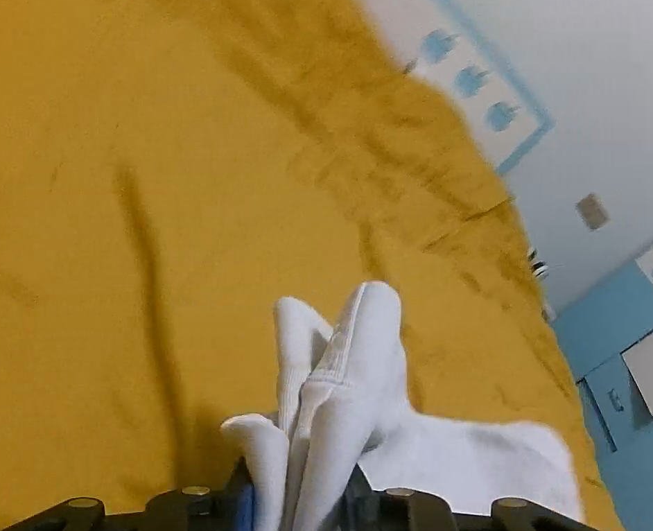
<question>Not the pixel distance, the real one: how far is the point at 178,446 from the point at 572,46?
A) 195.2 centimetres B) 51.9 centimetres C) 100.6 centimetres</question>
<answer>A</answer>
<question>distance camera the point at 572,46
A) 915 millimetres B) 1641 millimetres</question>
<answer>B</answer>
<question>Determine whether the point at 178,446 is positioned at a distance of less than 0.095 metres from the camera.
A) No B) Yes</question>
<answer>A</answer>
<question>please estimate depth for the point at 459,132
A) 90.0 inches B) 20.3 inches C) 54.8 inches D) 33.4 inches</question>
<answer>C</answer>
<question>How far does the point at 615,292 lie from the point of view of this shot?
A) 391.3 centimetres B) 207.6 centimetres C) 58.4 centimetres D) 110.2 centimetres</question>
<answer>B</answer>
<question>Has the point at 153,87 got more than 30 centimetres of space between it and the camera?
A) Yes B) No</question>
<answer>A</answer>
